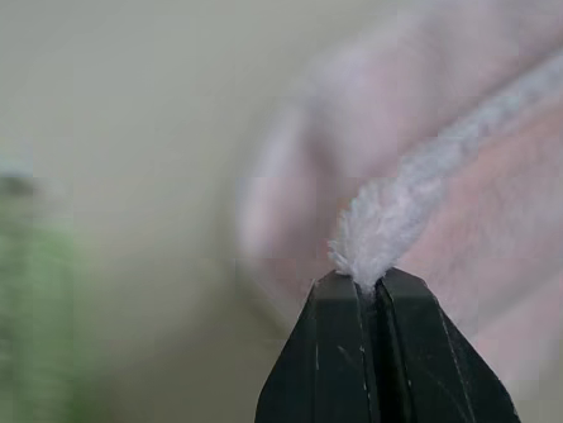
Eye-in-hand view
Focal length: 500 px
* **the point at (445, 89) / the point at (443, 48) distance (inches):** 1.0
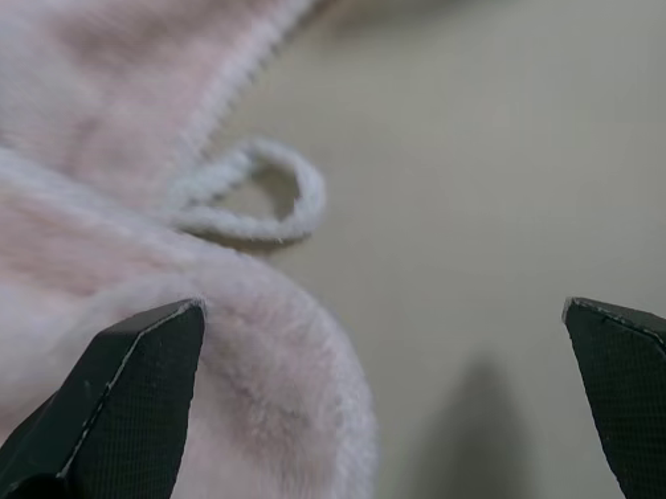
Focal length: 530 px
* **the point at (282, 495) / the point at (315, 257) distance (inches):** 2.1
